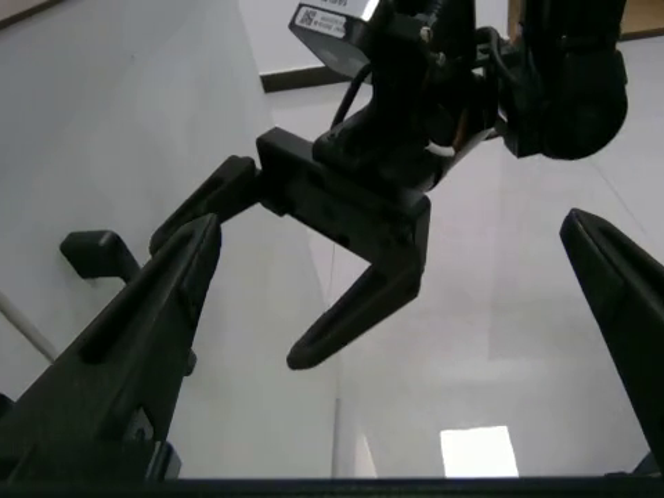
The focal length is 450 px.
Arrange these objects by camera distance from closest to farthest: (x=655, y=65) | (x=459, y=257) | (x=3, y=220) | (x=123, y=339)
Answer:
(x=123, y=339), (x=3, y=220), (x=459, y=257), (x=655, y=65)

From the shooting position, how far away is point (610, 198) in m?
1.104

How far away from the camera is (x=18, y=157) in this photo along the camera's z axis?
0.180 m

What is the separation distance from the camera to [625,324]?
9.4 centimetres

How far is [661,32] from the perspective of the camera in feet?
5.969

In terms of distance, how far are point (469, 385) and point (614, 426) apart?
0.780 feet

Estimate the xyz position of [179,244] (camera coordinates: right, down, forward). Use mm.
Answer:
(-37, -1, 112)

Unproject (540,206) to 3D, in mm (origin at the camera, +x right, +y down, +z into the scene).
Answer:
(528, -107, 1109)

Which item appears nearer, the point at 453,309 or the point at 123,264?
the point at 123,264

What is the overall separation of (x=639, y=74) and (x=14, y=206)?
1986mm

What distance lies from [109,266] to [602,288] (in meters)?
0.183

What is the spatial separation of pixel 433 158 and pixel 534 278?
0.803 metres

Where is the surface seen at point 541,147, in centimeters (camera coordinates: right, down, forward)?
(12.5, -6.1, 26.1)

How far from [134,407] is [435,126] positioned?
7.97 inches

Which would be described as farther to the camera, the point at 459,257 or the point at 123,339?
the point at 459,257

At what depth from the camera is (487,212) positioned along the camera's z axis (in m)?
1.115

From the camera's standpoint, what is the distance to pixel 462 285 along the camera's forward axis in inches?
37.17

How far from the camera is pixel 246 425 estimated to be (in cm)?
40.4

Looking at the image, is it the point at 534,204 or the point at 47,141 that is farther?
the point at 534,204

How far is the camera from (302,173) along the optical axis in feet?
0.766

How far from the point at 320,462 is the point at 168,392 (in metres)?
0.596

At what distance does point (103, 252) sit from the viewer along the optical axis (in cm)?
19.0

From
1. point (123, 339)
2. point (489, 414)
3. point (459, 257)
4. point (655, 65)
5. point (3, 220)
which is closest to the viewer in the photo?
point (123, 339)
